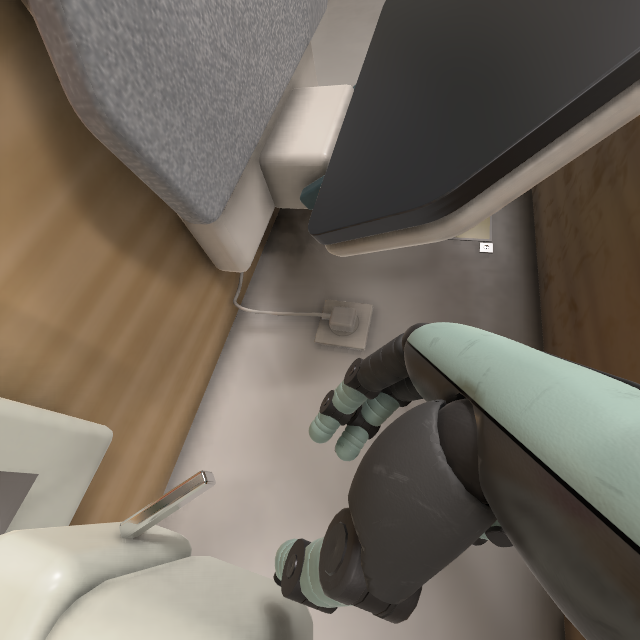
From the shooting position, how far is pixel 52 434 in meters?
0.230

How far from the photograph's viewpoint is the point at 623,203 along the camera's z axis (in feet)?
1.046

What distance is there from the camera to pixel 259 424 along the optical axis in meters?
0.483

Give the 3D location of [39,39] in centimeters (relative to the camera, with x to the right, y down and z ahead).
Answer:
(-21.9, -21.9, 25.1)

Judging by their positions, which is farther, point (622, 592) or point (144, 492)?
point (144, 492)

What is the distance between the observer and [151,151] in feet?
0.843

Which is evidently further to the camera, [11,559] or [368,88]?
[368,88]

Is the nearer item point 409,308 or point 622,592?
point 622,592

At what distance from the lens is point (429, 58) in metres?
0.327

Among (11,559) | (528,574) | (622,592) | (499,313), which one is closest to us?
(622,592)

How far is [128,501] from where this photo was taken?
1.303ft

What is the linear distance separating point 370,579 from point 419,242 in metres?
0.230

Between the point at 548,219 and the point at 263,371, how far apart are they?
0.513m

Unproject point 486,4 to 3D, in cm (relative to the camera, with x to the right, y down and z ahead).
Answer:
(15.6, -29.6, 30.1)

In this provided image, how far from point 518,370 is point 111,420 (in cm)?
41.3

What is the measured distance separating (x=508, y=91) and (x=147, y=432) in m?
0.500

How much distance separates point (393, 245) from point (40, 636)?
28.5 cm

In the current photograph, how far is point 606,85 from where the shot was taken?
17.5cm

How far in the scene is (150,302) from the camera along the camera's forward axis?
0.391 meters

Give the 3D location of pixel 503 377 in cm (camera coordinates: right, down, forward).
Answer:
(3.9, 1.2, 6.8)

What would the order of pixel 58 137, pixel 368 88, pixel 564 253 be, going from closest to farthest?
1. pixel 58 137
2. pixel 368 88
3. pixel 564 253

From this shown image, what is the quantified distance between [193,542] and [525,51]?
23.89 inches

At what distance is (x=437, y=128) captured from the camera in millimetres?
255
